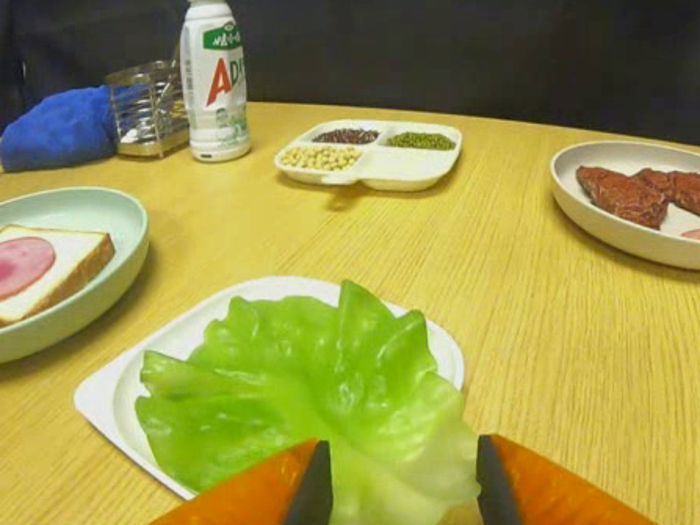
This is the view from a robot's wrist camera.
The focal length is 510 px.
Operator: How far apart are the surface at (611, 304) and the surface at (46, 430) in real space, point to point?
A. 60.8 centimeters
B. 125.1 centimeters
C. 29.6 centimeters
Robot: C.
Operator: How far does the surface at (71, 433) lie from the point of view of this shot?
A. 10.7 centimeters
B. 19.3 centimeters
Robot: B.
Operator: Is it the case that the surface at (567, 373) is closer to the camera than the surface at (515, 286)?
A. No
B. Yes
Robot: B.
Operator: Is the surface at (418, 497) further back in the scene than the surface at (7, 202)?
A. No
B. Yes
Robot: A.
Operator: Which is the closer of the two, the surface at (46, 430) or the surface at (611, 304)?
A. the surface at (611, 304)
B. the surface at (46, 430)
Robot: B.
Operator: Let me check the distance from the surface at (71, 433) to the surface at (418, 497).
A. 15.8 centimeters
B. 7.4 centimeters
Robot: A.
